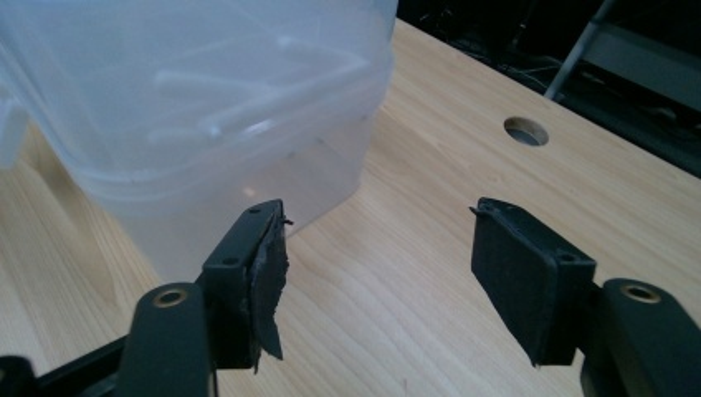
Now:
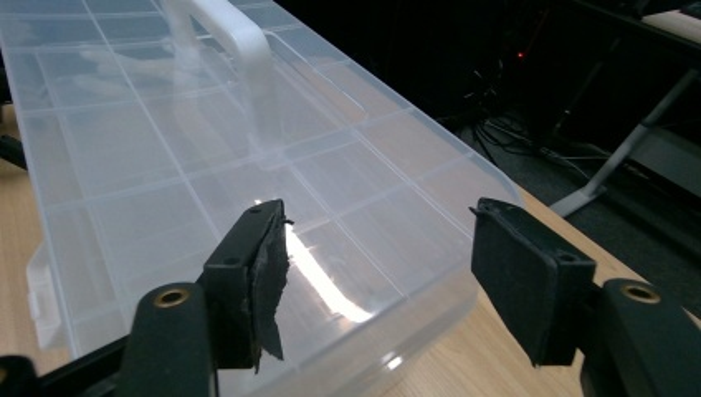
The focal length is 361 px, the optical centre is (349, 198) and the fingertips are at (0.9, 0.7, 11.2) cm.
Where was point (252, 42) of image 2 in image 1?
out of view
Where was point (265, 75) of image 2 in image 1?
out of view
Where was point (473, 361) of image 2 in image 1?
[416, 179]
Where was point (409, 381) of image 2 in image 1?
[358, 197]
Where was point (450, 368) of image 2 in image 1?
[395, 185]
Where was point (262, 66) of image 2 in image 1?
out of view
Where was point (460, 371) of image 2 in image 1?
[404, 187]
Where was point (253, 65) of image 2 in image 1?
out of view
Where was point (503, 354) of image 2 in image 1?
[447, 176]
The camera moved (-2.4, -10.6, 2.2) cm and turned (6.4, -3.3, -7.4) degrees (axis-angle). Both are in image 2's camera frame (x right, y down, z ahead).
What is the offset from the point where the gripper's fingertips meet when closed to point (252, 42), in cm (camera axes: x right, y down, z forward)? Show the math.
In image 1: out of view, so can't triangulate
Depth by eye ≈ 13.6 cm
Right of the camera = (x - centre x) * depth / focal length = (252 - 349) * 13.6 / 361 = -3.7 cm
Down from the camera = (y - centre y) * depth / focal length = (42 - 198) * 13.6 / 361 = -5.9 cm
Offset = (right, down, depth) - fingertips = (-3.7, -5.9, 13.6) - (0.9, 0.7, 11.2) = (-4.6, -6.6, 2.4) cm
Between the fingers? no
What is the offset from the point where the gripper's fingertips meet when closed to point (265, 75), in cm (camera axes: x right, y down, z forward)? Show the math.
In image 1: out of view, so can't triangulate
Depth by eye ≈ 14.4 cm
Right of the camera = (x - centre x) * depth / focal length = (265 - 349) * 14.4 / 361 = -3.4 cm
Down from the camera = (y - centre y) * depth / focal length = (75 - 198) * 14.4 / 361 = -4.9 cm
Offset = (right, down, depth) - fingertips = (-3.4, -4.9, 14.4) - (0.9, 0.7, 11.2) = (-4.3, -5.6, 3.2) cm
Between the fingers? no
